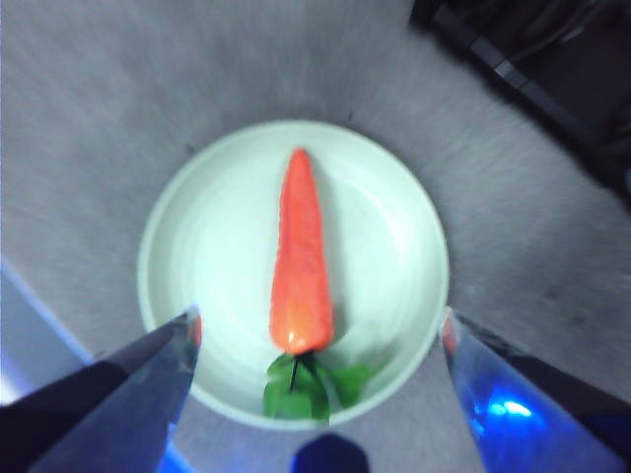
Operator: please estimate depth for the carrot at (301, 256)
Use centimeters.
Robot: About 27.8 centimeters.
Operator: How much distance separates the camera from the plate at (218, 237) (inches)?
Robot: About 12.4 inches.
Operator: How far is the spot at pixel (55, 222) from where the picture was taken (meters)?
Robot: About 0.321 meters.
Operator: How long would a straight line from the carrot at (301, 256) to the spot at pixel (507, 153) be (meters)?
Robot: About 0.175 meters.
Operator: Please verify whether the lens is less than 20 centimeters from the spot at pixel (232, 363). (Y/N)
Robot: N.
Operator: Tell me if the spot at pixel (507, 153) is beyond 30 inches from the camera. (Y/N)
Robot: N.
